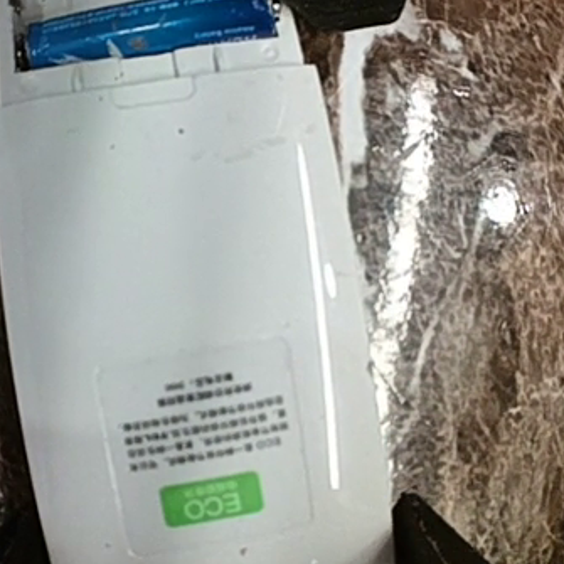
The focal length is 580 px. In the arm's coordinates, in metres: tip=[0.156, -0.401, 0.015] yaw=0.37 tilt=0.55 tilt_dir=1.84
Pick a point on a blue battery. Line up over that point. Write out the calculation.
Blue battery: pixel (231, 12)
Going straight down, the gripper lands at: (221, 530)
Gap right in the picture ≈ 0.002 m
Gap up in the picture ≈ 0.088 m
Picture right, in the arm's axes = (cos(yaw), sin(yaw)) = (cos(0.37), sin(0.37)) = (0.932, 0.362)
Picture up, in the arm's axes = (-sin(yaw), cos(yaw)) = (-0.362, 0.932)
Move = gap right × picture right + gap up × picture up = 0.002 × (0.932, 0.362) + 0.088 × (-0.362, 0.932) = (-0.030, 0.083) m
New position = tip + move = (0.156, -0.401) + (-0.030, 0.083) = (0.126, -0.318) m
Length of the move = √((-0.030)² + 0.083²) = 0.088 m
Lined up before moving (within 0.02 m)? 0.088 ≥ 0.02, so no
